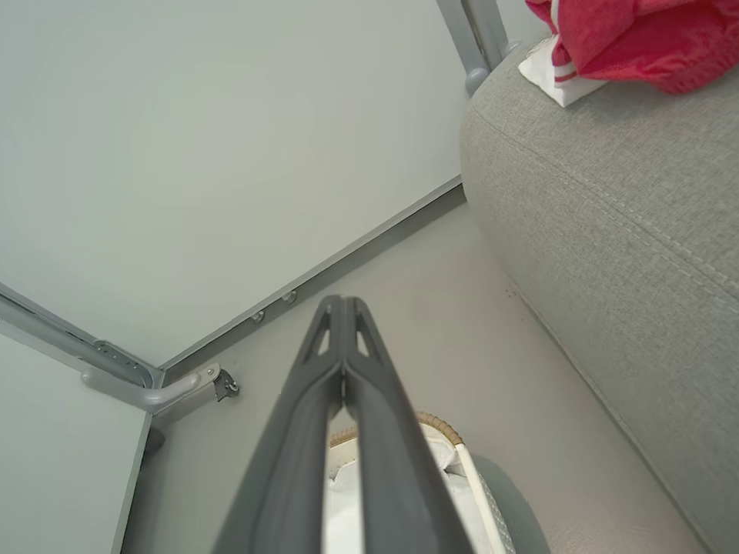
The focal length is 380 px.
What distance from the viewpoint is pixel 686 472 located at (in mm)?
228

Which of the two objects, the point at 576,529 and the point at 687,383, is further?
the point at 576,529

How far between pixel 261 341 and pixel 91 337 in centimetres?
42.4

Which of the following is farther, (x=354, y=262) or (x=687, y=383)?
(x=354, y=262)

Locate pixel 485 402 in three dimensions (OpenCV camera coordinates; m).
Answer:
(0.169, 0.183, 0.557)

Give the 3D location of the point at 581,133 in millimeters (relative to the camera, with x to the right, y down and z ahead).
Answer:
(143, -97, 276)

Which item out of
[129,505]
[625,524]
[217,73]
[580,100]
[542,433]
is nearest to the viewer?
[580,100]

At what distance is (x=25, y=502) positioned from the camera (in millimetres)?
528

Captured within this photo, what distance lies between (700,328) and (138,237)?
83.9 centimetres

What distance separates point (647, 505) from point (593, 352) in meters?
0.242

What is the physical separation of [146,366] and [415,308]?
74.8 centimetres

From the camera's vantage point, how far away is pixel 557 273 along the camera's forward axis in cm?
29.6

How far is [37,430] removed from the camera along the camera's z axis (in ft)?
1.991

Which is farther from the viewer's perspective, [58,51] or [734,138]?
[58,51]

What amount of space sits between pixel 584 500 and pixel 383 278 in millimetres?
536

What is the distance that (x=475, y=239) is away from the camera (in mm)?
775

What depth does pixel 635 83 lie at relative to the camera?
258 mm

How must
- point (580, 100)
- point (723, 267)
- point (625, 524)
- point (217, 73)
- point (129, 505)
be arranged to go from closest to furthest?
point (723, 267) → point (580, 100) → point (625, 524) → point (217, 73) → point (129, 505)

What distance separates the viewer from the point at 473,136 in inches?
16.01

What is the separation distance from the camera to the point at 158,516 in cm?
73.6

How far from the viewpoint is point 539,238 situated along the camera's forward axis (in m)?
0.309

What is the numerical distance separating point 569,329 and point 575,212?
110 mm

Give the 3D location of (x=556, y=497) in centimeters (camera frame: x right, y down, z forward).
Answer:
(22.1, 25.9, 43.9)
